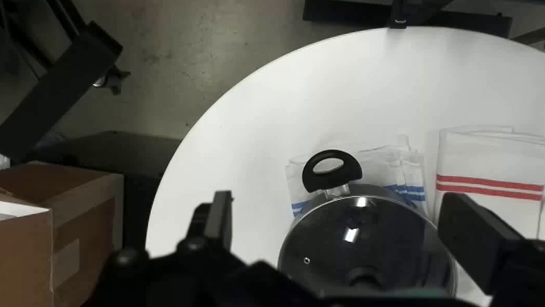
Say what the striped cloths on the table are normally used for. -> They are normally used for drying dishes or wiping things.
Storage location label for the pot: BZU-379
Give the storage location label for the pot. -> The storage location label for the pot is BZU-379.
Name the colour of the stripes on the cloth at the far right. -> The stripes are red.
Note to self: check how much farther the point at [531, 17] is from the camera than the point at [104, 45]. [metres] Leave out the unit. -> 0.862
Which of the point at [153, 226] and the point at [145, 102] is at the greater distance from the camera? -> point at [145, 102]
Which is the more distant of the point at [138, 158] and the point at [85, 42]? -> point at [138, 158]
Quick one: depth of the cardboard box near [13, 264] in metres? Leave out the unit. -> 0.688
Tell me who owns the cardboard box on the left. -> Can't tell from the photo.
